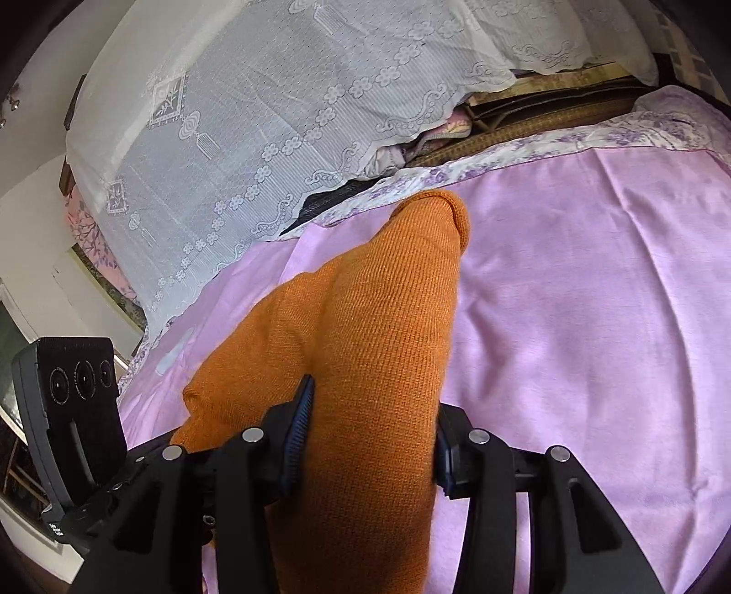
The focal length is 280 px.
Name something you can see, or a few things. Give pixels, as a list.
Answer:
- white lace cover (274, 114)

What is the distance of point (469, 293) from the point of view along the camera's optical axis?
0.23m

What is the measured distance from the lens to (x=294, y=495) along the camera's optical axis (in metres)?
0.07

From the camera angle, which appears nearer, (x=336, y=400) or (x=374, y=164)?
(x=336, y=400)

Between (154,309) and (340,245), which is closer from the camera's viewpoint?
(340,245)

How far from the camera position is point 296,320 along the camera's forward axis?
151 millimetres

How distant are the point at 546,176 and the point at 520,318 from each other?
0.20 m

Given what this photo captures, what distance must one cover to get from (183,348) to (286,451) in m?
0.61

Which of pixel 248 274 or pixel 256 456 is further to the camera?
pixel 248 274

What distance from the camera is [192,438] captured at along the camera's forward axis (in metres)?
0.12

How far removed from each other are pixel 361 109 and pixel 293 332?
21.33 inches

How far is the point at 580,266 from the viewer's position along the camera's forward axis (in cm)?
17.5

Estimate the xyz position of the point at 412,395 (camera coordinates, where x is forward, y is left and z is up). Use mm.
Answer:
(85, -14, -27)

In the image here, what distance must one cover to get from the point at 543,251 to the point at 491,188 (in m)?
0.13

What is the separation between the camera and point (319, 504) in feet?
0.22

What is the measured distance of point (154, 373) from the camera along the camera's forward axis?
21.34 inches

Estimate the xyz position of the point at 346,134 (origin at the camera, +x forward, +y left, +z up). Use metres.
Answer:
(0.526, 0.046, 0.384)

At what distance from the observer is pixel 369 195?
1.619ft
